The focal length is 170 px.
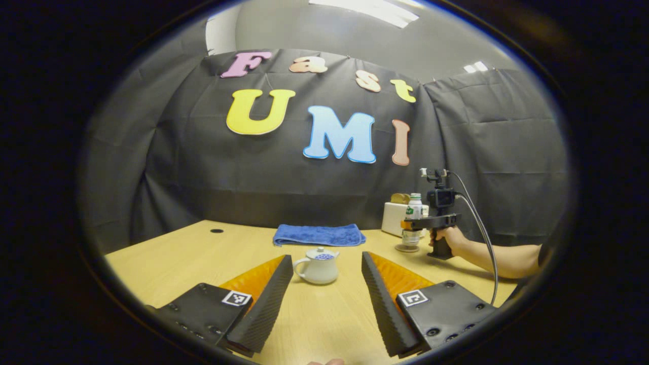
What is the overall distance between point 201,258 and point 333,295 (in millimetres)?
342

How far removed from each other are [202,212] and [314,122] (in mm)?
752

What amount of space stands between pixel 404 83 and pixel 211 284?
5.200 feet

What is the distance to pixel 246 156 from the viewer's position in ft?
2.151

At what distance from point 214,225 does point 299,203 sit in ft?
1.383

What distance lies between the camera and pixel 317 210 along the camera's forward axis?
0.728 meters

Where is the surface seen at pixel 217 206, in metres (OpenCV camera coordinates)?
(-0.504, 0.113, 0.643)

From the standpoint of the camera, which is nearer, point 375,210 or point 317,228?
point 317,228

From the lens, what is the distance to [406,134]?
2.832ft

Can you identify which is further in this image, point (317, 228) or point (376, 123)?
point (376, 123)

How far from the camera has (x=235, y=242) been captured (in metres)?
0.461

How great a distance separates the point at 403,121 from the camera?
0.867 meters

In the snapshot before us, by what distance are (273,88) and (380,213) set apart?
3.129ft

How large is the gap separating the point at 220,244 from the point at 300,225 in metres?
0.379

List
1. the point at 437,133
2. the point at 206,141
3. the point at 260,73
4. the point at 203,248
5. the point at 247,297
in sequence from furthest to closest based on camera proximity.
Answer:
the point at 437,133
the point at 260,73
the point at 206,141
the point at 203,248
the point at 247,297

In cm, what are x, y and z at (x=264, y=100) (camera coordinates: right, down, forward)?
(-30.3, -49.2, 68.3)

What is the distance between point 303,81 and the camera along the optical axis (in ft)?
2.455

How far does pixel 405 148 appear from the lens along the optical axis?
85.4 cm

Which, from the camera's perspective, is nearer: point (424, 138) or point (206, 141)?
point (206, 141)

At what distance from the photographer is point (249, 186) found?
0.662 metres

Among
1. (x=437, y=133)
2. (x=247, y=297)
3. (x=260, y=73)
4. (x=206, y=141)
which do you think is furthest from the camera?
(x=437, y=133)

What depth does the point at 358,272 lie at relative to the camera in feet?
1.120

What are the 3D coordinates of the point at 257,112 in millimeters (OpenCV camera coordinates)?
(-327, -406, 669)
